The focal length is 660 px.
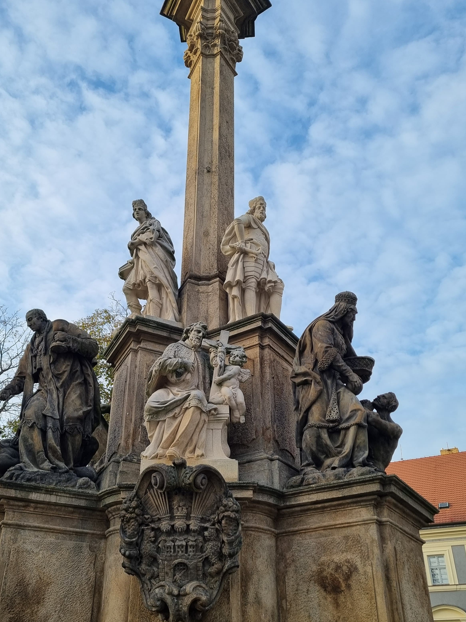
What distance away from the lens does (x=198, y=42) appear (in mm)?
11170

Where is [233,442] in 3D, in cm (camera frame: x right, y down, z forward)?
(1, 133, 668)

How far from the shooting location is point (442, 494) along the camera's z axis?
28.8m

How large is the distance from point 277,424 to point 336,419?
758 mm

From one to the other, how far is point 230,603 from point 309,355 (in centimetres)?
251

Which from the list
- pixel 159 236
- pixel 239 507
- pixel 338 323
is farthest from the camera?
pixel 159 236

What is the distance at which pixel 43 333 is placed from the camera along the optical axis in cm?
722

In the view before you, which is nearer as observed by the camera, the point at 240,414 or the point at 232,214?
the point at 240,414

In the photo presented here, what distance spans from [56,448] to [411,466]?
27.5 meters

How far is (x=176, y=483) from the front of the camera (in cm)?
525

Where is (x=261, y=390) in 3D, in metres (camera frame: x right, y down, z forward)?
(0.30, 0.83, 6.93)

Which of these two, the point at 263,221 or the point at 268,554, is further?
the point at 263,221

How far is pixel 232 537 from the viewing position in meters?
5.17

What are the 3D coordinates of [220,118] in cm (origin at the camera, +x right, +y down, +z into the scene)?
(-20, -290, 1019)

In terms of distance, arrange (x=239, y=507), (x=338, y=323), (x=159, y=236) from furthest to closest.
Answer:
(x=159, y=236) > (x=338, y=323) > (x=239, y=507)

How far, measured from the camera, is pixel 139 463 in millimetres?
6385

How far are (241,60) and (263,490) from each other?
796 centimetres

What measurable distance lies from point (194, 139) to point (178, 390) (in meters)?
5.24

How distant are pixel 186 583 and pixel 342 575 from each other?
4.35ft

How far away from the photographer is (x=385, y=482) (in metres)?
5.53

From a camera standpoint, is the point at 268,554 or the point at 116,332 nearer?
the point at 268,554

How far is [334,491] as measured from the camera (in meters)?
5.67

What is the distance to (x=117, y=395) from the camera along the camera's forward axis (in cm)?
728
